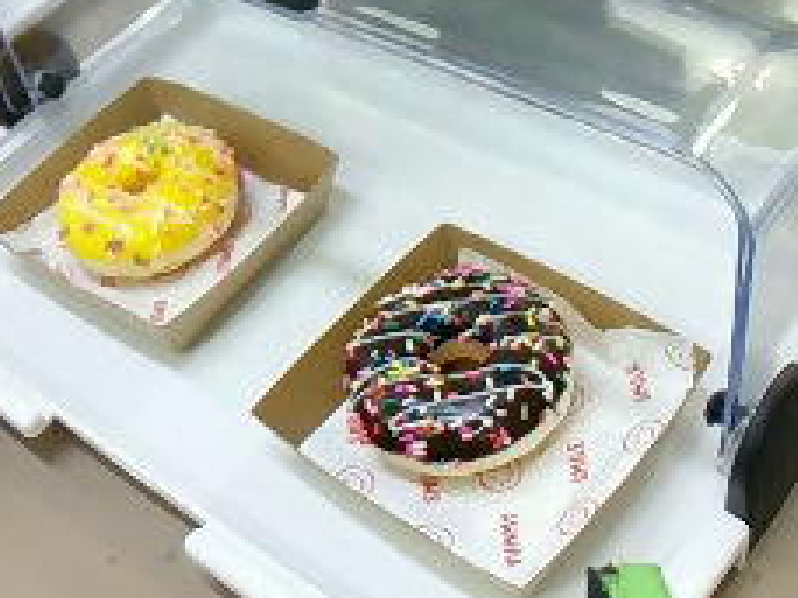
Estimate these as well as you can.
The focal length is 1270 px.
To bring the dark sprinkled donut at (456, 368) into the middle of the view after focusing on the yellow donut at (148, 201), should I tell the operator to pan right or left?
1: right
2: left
1

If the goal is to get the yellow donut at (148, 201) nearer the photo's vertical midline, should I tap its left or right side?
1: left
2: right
1

